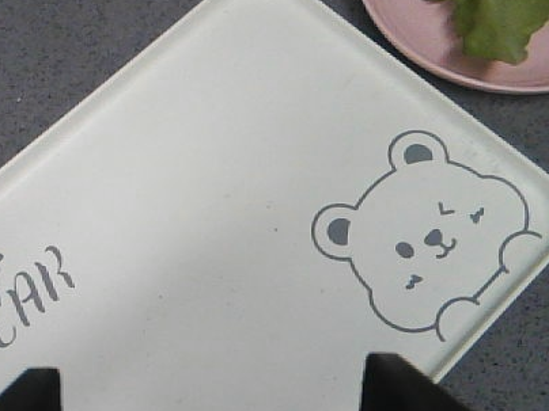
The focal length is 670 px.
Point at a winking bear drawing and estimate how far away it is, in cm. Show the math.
Position in the image: (427, 238)
Edge pixels: (367, 290), (482, 175)
Size in pixels = sqrt((482 - 367)**2 + (290 - 175)**2) = 163 px
Real size ~ 10.0 cm
Depth = focal length * real size / size in pixels = 670 * 10.0 / 163 = 41.1 cm
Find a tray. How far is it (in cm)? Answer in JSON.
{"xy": [267, 209], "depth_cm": 40.2}
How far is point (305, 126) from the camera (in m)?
0.419
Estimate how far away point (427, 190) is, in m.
0.399
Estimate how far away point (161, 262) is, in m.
0.394
